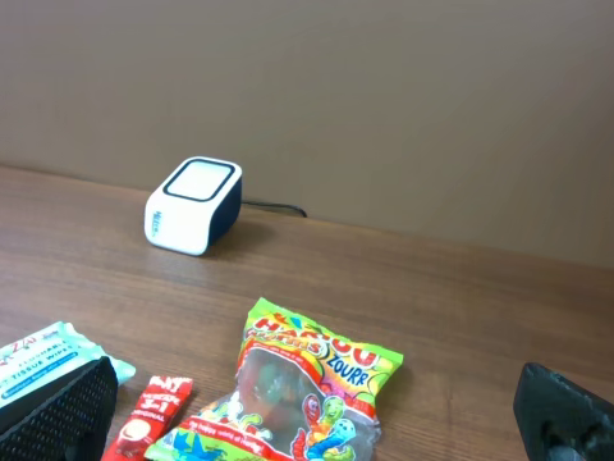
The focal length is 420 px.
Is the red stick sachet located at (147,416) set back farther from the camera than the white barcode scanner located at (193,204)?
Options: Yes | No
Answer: No
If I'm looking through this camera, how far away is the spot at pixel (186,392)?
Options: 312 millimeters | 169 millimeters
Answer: 312 millimeters
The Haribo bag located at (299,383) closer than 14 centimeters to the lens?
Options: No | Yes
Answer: No
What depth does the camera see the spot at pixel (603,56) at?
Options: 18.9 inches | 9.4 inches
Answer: 18.9 inches
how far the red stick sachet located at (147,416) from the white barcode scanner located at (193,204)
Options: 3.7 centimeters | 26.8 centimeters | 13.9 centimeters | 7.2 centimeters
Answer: 26.8 centimeters
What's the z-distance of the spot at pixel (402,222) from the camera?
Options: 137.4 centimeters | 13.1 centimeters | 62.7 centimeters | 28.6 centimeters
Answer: 62.7 centimeters
